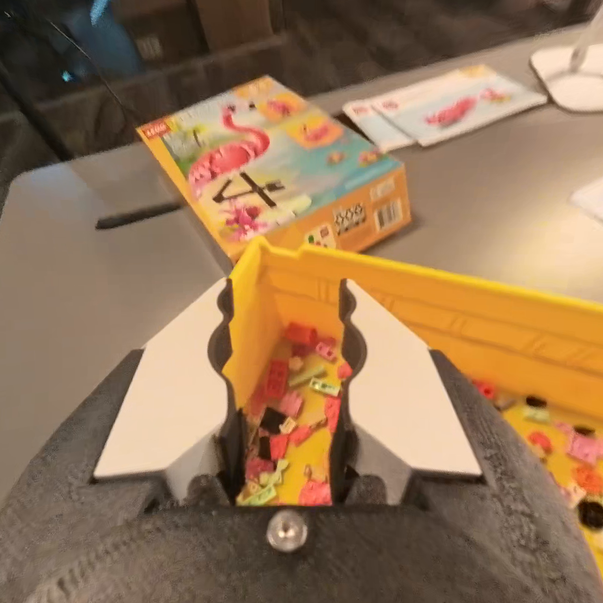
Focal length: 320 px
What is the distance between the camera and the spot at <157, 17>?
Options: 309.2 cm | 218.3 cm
218.3 cm
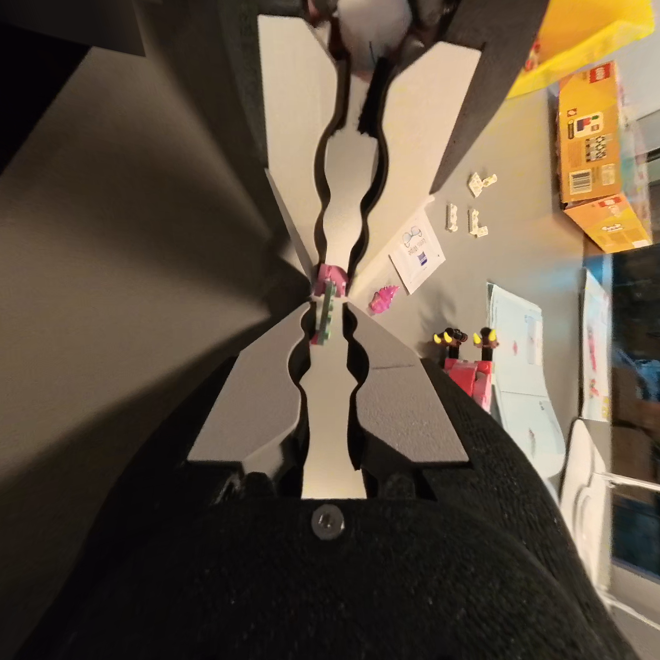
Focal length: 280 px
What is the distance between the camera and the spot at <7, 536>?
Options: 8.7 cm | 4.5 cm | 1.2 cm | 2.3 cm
8.7 cm
